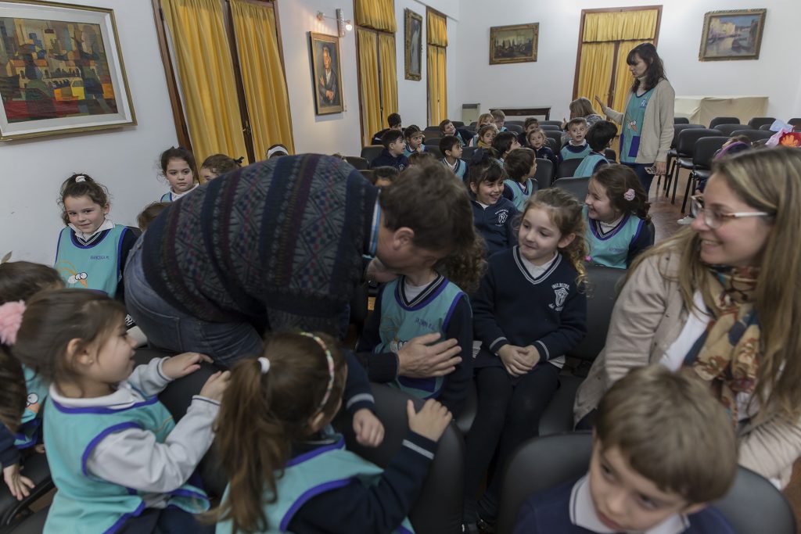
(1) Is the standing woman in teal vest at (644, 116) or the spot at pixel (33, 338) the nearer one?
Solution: the spot at pixel (33, 338)
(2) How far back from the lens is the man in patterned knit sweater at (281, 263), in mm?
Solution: 1235 mm
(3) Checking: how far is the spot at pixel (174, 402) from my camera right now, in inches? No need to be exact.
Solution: 57 in
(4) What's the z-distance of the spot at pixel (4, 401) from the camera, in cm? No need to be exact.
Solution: 156 cm
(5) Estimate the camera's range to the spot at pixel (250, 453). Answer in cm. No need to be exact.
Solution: 108 cm
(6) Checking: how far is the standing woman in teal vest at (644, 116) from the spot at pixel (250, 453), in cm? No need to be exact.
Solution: 346 cm
